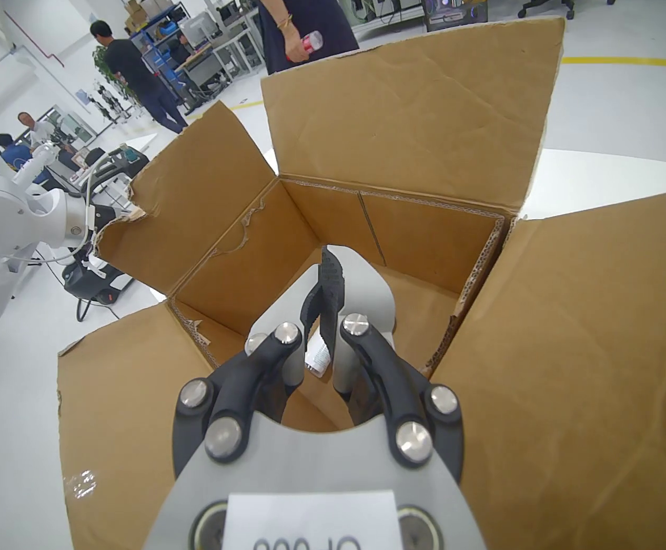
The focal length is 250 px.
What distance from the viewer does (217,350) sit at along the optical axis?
254mm

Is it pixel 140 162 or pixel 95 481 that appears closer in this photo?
pixel 95 481

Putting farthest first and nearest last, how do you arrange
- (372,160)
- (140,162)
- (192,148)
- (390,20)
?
(390,20), (140,162), (192,148), (372,160)

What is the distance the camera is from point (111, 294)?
1.78 metres

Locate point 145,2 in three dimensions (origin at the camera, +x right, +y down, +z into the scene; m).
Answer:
(-2.901, -4.230, 3.257)

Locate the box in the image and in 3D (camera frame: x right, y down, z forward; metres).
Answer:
(406, 120), at (0.060, -0.127, 0.203)

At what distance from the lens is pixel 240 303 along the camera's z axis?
391 mm

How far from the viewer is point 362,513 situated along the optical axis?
4.7cm

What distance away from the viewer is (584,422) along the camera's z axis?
89 mm

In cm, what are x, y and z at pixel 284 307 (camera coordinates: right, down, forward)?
(-2.0, 1.3, 9.9)

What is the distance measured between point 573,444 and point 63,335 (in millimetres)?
2938

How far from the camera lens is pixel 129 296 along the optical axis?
5.943ft

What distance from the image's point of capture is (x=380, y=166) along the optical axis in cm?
24.1

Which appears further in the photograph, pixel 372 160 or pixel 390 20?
pixel 390 20

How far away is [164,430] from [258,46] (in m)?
5.63

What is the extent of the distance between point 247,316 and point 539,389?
38.3 cm

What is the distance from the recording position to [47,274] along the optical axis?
2728 millimetres

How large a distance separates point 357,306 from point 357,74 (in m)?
0.22
